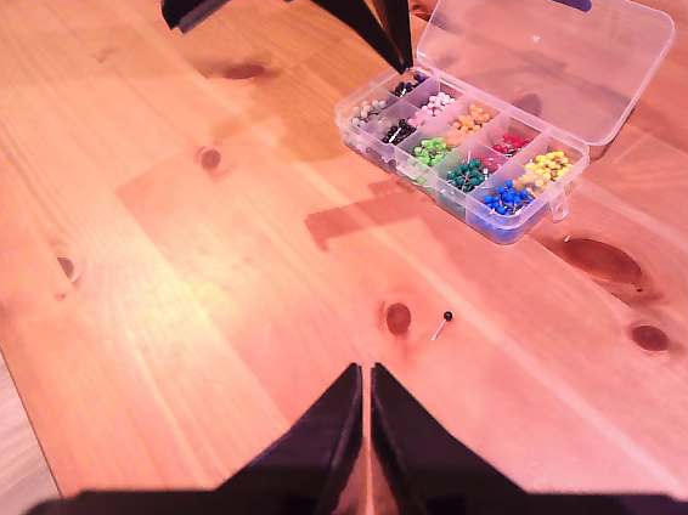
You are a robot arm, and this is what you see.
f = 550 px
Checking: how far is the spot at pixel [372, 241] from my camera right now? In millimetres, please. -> 271 mm.
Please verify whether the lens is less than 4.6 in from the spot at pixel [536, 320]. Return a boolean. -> false
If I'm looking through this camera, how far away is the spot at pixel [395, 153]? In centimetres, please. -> 28.3 cm from the camera.
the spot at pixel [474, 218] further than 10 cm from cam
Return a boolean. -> true
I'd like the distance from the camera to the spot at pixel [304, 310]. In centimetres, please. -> Its depth is about 25.4 cm.
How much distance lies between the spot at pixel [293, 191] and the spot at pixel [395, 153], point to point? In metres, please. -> roughly 0.060 m
